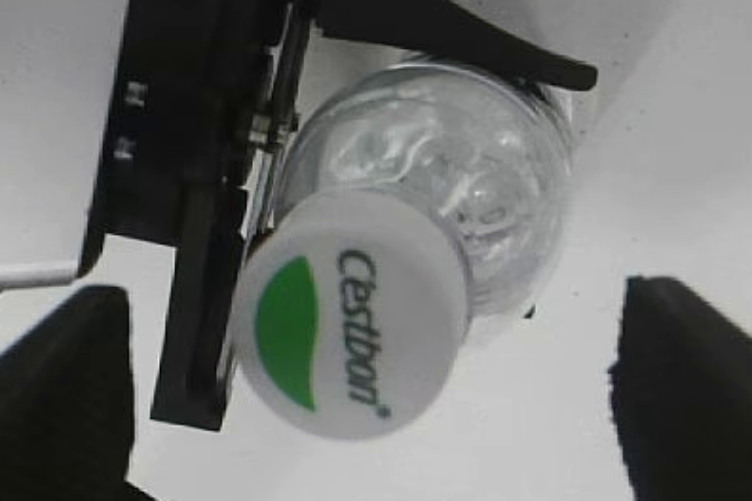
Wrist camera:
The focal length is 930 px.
### How far is the cap at pixel (340,336) from me, looking through this camera? Tell me briefly.
The camera is 12.2 centimeters from the cap at pixel (340,336).

### Find the gripper displacement, left-right and up-down in the camera view, that aligns it with the cap at pixel (340,336). Tell me briefly.
Slide 0.5 centimeters to the left and 0.1 centimeters up.

